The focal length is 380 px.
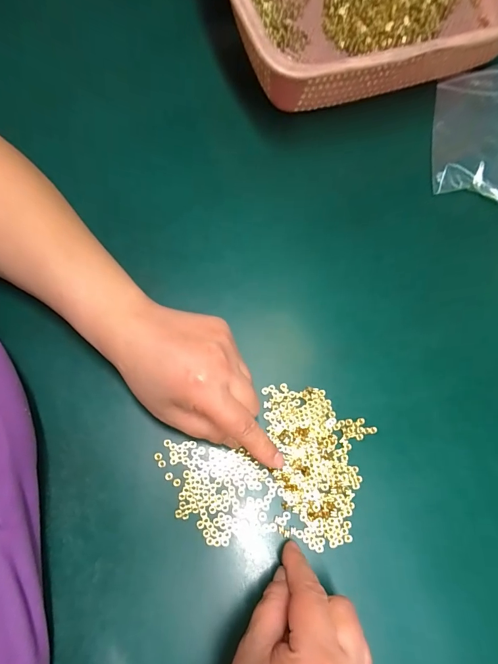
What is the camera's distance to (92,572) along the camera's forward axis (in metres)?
0.221

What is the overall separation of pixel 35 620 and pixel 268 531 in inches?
6.02

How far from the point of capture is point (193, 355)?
231 millimetres

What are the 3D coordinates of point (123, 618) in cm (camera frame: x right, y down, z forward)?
(-8.6, 19.6, 21.2)

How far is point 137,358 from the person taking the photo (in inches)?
9.46

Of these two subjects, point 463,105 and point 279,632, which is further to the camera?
point 463,105

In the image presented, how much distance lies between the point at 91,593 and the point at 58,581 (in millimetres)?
24

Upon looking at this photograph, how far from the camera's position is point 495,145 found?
0.389 m

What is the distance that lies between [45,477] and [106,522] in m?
0.057

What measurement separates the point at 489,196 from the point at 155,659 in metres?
0.462

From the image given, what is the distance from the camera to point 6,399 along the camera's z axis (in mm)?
220

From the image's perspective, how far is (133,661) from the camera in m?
0.201

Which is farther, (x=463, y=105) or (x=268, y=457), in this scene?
(x=463, y=105)

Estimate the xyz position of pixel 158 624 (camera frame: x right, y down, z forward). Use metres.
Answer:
(-0.062, 0.201, 0.212)

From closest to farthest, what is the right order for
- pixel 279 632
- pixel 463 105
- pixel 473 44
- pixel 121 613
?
pixel 279 632 < pixel 121 613 < pixel 473 44 < pixel 463 105

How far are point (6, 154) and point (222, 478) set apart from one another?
0.284 metres

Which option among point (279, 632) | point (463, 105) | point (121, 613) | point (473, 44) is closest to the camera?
point (279, 632)

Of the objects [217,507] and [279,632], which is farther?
[217,507]

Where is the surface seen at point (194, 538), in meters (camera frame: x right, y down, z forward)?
(-0.040, 0.151, 0.237)

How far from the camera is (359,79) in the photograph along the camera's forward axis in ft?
1.254

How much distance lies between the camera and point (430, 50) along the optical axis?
1.190 feet

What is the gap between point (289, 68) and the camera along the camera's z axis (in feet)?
1.104

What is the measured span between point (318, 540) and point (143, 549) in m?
0.124
